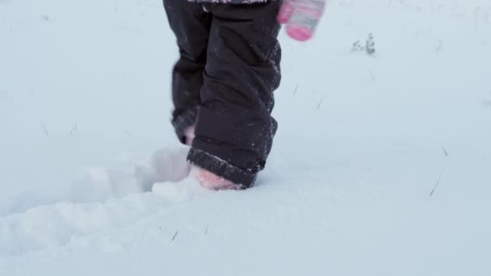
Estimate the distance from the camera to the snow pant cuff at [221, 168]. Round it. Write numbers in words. one hundred seventy-eight centimetres
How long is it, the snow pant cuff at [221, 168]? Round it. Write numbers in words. sixteen centimetres
